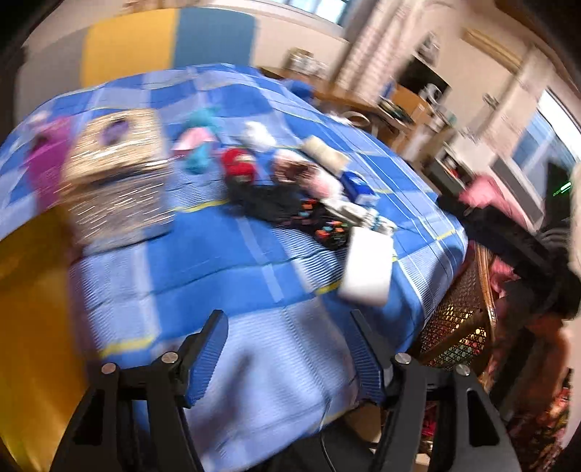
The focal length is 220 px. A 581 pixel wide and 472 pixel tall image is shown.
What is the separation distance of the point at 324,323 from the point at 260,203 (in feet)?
0.524

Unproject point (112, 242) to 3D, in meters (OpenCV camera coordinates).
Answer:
(-0.189, -0.012, 0.191)

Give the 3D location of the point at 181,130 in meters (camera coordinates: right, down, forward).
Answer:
(-0.213, -0.251, 0.371)

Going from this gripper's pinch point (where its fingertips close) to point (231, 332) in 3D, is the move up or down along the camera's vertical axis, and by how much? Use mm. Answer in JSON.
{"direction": "down", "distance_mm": 33}

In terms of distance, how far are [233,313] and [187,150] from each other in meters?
0.271

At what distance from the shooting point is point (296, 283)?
0.243 metres

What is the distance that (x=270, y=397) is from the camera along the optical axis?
164mm

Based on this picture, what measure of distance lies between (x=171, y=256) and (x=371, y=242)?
23.5 cm

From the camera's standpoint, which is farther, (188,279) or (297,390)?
(188,279)

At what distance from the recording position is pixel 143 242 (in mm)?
216

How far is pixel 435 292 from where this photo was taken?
316 millimetres

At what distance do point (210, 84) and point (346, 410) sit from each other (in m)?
0.782

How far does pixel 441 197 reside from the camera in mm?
157

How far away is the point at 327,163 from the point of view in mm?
418

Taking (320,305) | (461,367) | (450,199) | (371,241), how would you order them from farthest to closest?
(371,241), (320,305), (450,199), (461,367)

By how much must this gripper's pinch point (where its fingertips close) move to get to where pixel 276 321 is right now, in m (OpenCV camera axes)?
(-0.009, 0.030, 0.076)

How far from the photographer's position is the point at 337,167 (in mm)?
411

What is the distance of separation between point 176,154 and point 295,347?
33.7 cm

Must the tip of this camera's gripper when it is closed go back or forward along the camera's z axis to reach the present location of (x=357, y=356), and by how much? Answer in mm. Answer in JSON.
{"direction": "back", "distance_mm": 40}

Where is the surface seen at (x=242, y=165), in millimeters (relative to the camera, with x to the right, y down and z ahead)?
(-60, -123, 292)

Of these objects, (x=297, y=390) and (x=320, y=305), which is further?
(x=320, y=305)

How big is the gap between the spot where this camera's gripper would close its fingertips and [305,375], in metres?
0.097

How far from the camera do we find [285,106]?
0.526 meters

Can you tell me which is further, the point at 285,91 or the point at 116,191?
the point at 285,91

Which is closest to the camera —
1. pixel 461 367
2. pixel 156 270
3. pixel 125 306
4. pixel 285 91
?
pixel 461 367

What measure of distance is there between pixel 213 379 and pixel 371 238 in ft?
0.774

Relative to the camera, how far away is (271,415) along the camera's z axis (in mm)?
157
